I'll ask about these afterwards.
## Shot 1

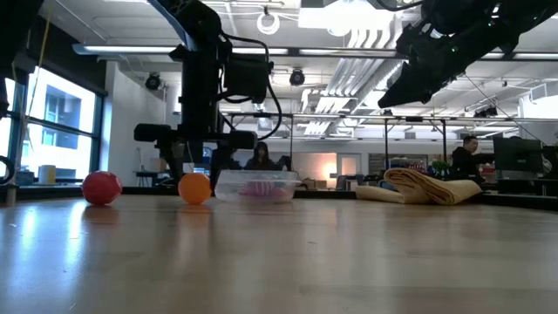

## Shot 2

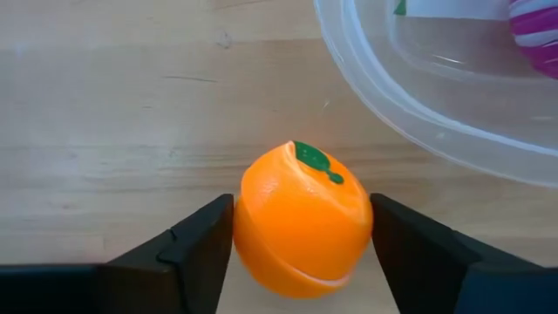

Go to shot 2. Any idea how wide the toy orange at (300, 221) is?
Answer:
1.9 in
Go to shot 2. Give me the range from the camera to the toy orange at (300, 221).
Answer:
3.6 in
